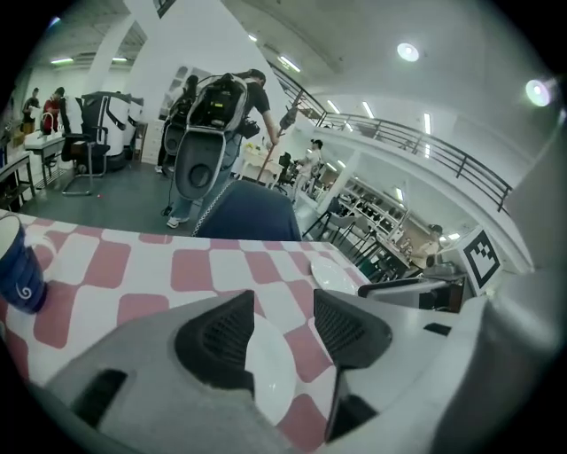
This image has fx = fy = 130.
<question>Estimate how far from the lens pixel (x=319, y=109) is.
A. 31 ft
B. 15 ft</question>
<answer>B</answer>
<question>What's the z-distance of pixel (x=380, y=144) from the camera?
A. 31 ft
B. 10 ft
C. 55 ft
D. 17 ft</question>
<answer>B</answer>
<question>Of pixel (x=385, y=170) and pixel (x=166, y=293), which sits deeper in the scene?
A. pixel (x=166, y=293)
B. pixel (x=385, y=170)</question>
<answer>B</answer>
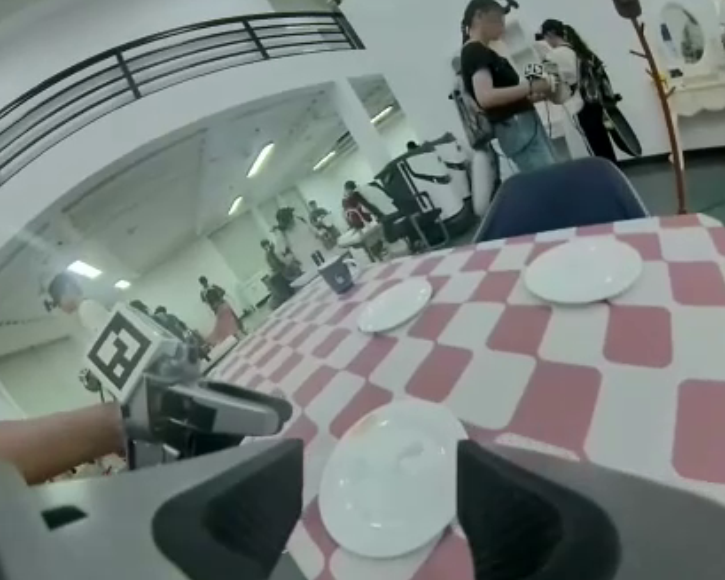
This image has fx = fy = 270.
<question>Estimate how far from the lens pixel (x=364, y=112) is.
A. 5 ft
B. 10 ft</question>
<answer>B</answer>
<question>What's the z-distance of pixel (x=436, y=380) from the camera?
A. 3 ft
B. 1 ft
C. 2 ft</question>
<answer>B</answer>
<question>Of pixel (x=580, y=171) and pixel (x=536, y=405), which sits deeper in the scene?
A. pixel (x=536, y=405)
B. pixel (x=580, y=171)</question>
<answer>B</answer>
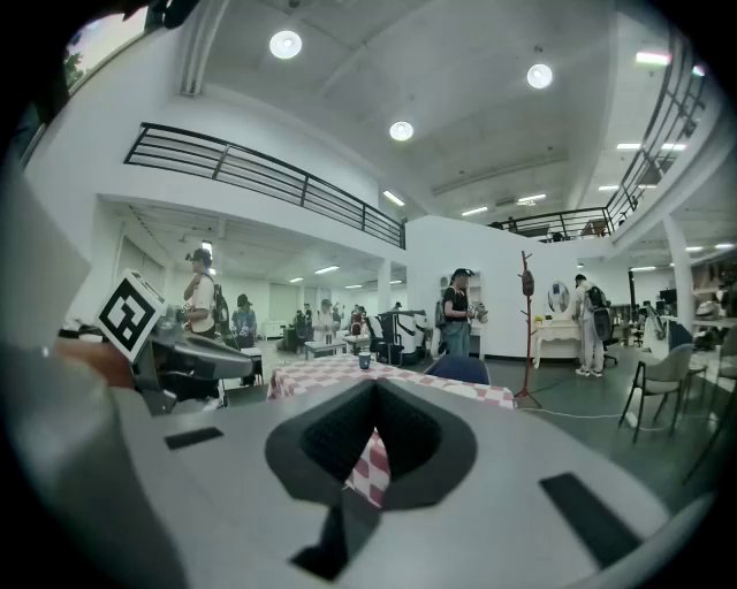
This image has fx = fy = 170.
<question>Estimate how far from the lens pixel (x=487, y=155) is.
A. 13 ft
B. 21 ft</question>
<answer>A</answer>
<question>What's the z-distance of pixel (x=462, y=170) from the camera?
A. 16 ft
B. 8 ft</question>
<answer>A</answer>
<question>Of pixel (x=274, y=184) and pixel (x=513, y=385), which sits deeper in the scene?
A. pixel (x=274, y=184)
B. pixel (x=513, y=385)</question>
<answer>A</answer>
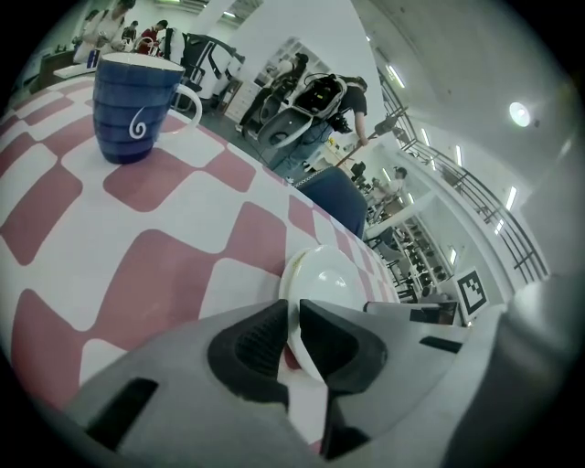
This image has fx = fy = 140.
<question>Estimate how far from the lens pixel (x=348, y=218) is.</question>
<answer>2 ft</answer>
<question>Of pixel (x=177, y=155) and pixel (x=336, y=205), which sits deeper in the scene?
A. pixel (x=177, y=155)
B. pixel (x=336, y=205)</question>
<answer>B</answer>
